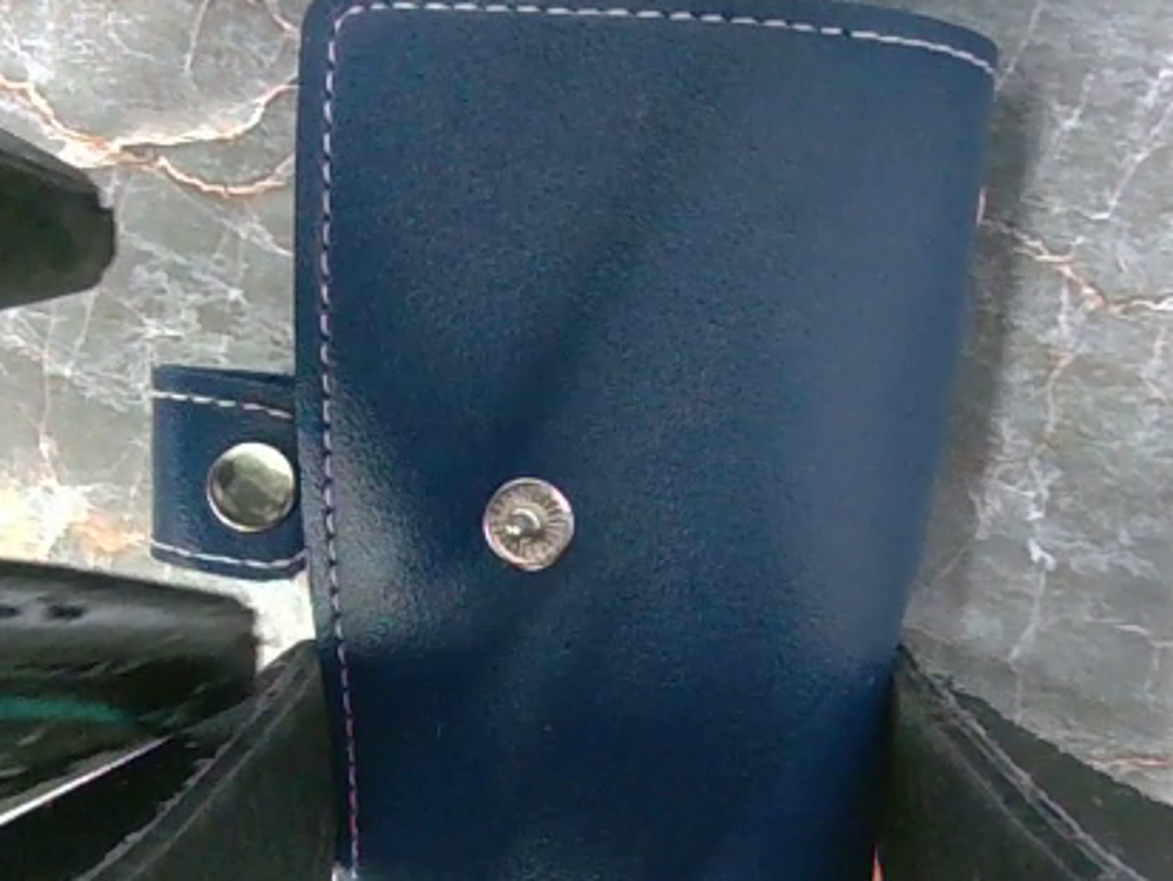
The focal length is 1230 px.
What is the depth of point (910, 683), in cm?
12.8
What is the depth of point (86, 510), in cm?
17.8
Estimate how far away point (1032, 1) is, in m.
0.141
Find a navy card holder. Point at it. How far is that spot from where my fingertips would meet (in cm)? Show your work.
Where the fingertips would meet: pixel (608, 665), depth ≈ 15.0 cm
Navy card holder: pixel (640, 183), depth ≈ 12.0 cm
Ahead = object depth - fingertip depth = 12.0 - 15.0 = -3.0 cm
Right of the fingertips ≈ 0.3 cm
Down from the fingertips ≈ -5.0 cm
Total distance = sqrt(ahead^2 + right^2 + down^2) = sqrt((-3.0)^2 + 0.3^2 + (-5.0)^2) = 5.8 cm
